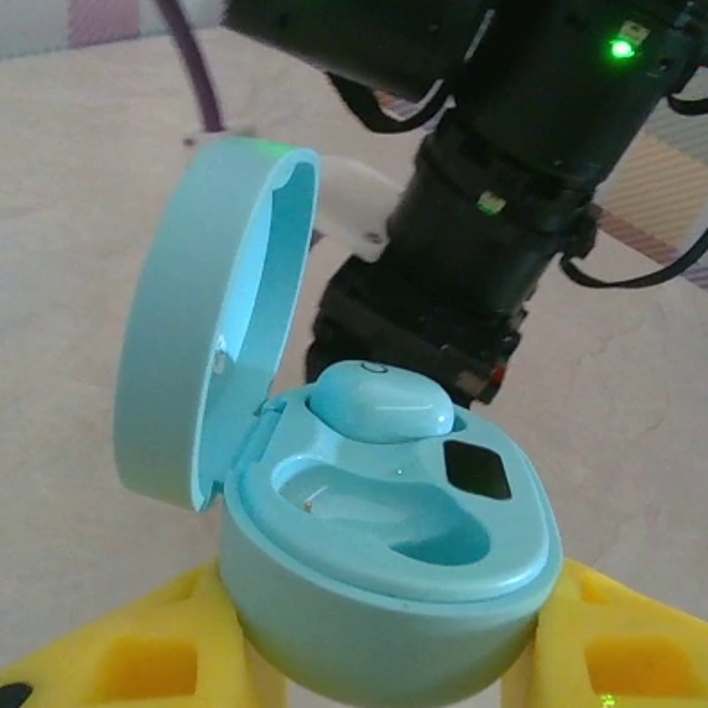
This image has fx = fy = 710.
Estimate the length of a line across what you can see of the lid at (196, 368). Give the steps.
Real size ≈ 4.1 cm
Opposite edges: (159, 498), (261, 141)
Size in pixels = √((261 − 159)² + (498 − 141)²) = 371 px
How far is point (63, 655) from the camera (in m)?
0.064
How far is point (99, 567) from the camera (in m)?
0.294
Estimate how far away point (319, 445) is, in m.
0.089
